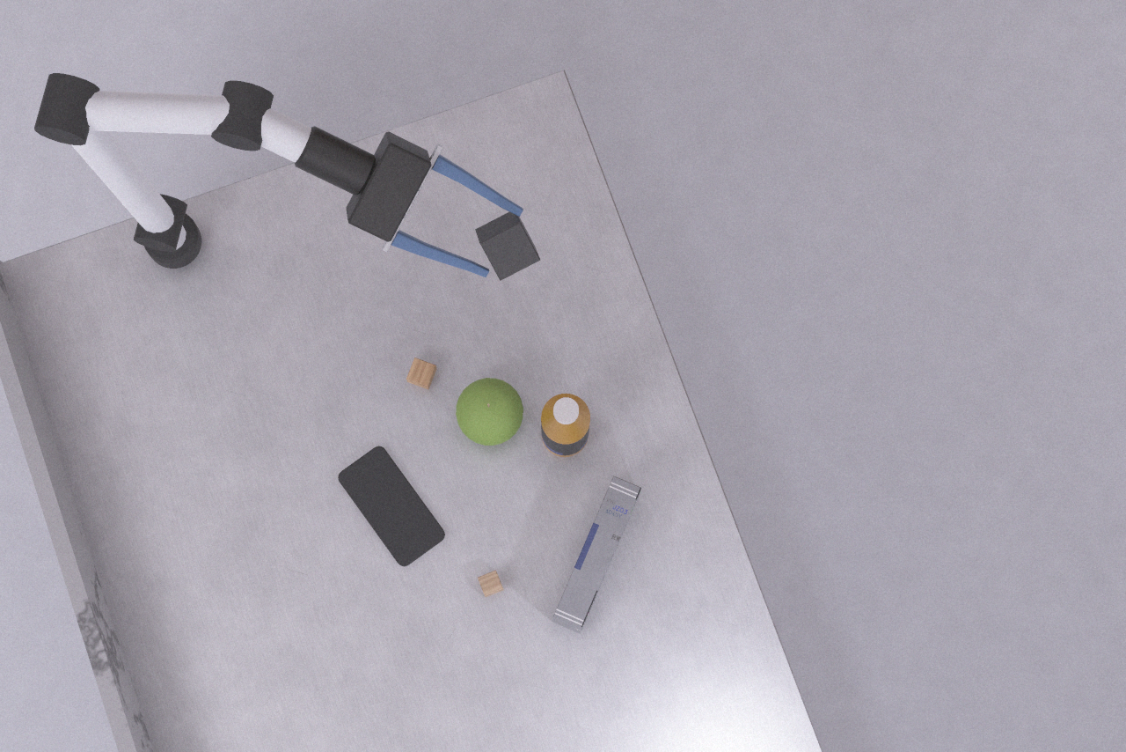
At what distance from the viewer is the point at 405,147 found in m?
2.17

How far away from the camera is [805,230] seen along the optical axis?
3449mm

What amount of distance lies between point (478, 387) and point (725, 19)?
4.122 feet

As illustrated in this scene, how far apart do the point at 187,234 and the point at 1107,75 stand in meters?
1.72

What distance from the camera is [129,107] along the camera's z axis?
2.09 m

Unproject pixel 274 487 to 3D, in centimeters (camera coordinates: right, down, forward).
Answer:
(-36.0, 13.9, 254.4)

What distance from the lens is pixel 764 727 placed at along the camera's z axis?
8.176ft

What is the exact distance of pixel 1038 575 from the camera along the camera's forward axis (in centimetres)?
334.1

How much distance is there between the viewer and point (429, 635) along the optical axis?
2.51 meters

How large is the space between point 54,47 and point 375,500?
136.3cm

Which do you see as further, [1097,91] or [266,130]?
[1097,91]

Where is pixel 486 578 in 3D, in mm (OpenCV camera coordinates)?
(-94, 248, 2500)

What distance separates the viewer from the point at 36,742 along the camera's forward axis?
3.28 m

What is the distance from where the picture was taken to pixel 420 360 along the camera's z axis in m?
2.55

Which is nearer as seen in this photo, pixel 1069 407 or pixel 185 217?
pixel 185 217

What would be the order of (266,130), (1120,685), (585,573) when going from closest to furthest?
(266,130)
(585,573)
(1120,685)

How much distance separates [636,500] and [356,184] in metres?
0.57
